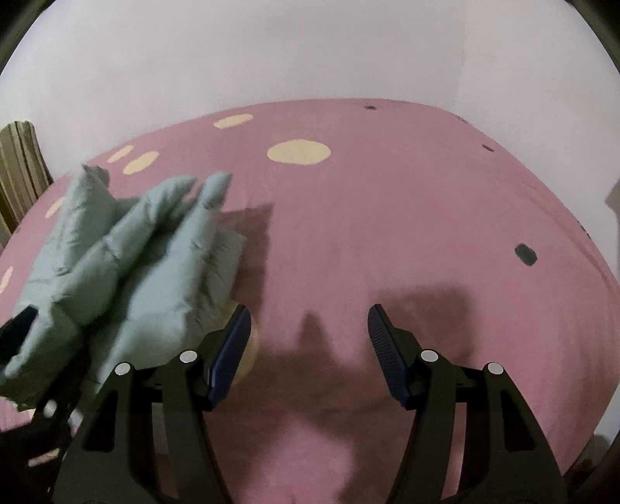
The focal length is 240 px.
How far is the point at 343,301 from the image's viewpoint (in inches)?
7.26

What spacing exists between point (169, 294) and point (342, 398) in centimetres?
13.1

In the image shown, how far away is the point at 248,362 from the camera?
155 millimetres

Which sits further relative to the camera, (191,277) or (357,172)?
(357,172)

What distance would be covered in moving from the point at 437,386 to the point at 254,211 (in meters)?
0.249

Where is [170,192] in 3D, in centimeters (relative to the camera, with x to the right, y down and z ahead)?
(-11.6, -5.0, 17.0)

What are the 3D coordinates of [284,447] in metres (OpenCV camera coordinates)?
(-0.017, 0.122, 0.114)

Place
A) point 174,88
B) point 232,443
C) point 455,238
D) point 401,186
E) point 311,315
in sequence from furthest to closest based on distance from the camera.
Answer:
point 174,88 > point 401,186 > point 455,238 > point 311,315 > point 232,443

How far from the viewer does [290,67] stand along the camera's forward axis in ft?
1.685

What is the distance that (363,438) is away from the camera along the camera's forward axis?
11.6 cm

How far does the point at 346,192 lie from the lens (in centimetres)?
28.4

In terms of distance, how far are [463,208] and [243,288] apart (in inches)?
10.76

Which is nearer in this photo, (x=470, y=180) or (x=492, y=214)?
(x=492, y=214)

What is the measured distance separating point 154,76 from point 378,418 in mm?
866

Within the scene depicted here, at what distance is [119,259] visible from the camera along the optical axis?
0.140 metres

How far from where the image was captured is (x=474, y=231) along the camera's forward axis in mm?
232

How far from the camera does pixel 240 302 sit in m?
0.188

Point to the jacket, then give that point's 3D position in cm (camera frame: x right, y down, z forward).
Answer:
[128, 267], at (-14.3, 1.1, 14.9)
